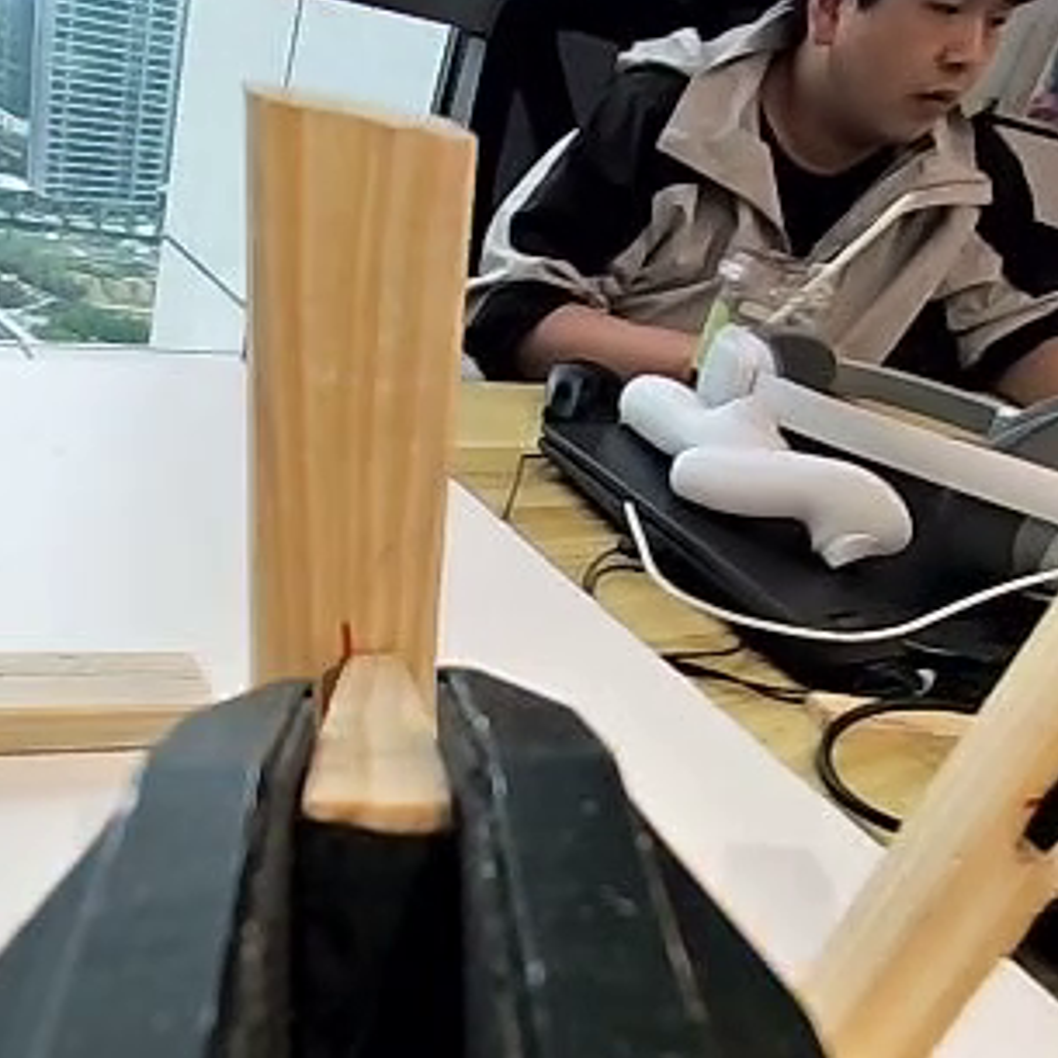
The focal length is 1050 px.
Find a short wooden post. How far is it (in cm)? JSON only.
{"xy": [359, 199], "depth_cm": 10.6}
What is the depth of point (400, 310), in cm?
11.0
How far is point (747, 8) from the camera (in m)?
1.209
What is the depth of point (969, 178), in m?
1.046
